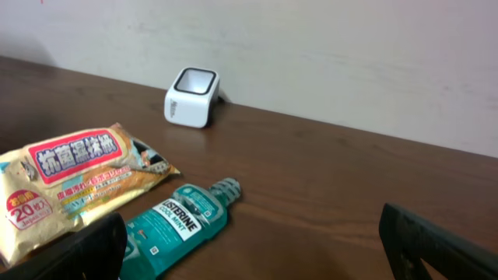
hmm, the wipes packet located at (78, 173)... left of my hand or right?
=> Left
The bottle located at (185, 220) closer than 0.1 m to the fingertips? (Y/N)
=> N
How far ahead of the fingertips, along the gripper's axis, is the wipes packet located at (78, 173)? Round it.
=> ~6 in
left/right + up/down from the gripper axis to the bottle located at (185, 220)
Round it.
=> 2 in left; 4 in down
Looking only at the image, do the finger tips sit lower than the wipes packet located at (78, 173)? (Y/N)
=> Y
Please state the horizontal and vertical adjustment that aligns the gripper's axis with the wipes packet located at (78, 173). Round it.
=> 7 in left; 3 in down
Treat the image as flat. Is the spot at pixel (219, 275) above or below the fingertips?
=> Below
